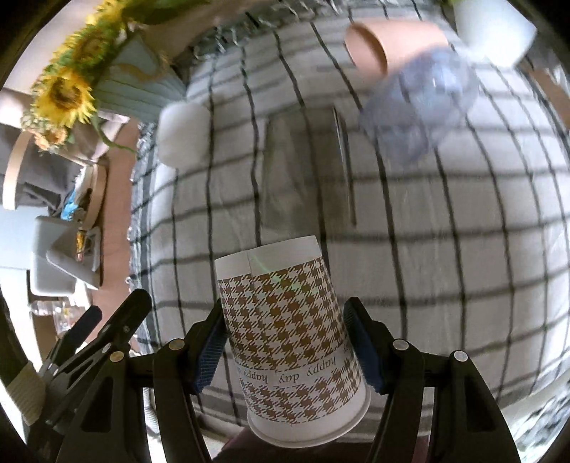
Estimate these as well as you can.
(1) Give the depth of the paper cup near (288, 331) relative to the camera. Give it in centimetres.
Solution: 8.1
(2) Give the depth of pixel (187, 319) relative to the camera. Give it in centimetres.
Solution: 22.9
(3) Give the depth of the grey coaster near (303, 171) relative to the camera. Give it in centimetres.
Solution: 19.4
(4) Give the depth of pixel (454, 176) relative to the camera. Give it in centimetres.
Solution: 14.4
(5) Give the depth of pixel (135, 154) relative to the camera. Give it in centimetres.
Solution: 32.9
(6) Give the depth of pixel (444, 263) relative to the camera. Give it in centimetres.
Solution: 14.3
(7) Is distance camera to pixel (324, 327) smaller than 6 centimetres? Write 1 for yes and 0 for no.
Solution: 0
